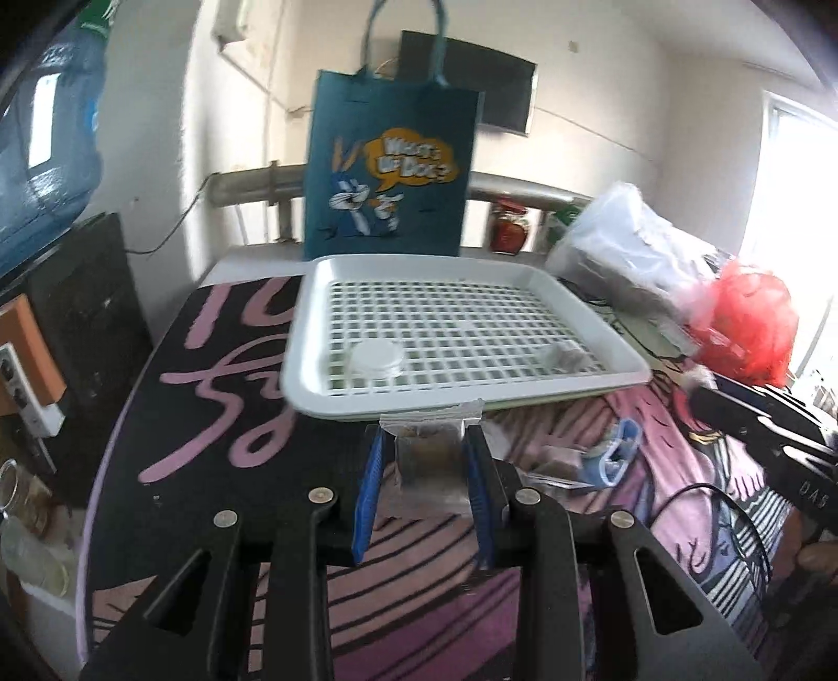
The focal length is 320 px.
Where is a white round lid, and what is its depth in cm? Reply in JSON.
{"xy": [376, 358], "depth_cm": 23.9}
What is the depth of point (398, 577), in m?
0.133
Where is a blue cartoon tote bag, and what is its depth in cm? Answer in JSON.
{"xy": [391, 147], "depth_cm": 40.8}
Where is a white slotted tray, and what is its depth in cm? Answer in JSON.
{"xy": [470, 322], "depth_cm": 32.3}
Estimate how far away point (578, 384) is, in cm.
21.9
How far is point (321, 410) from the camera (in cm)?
17.5
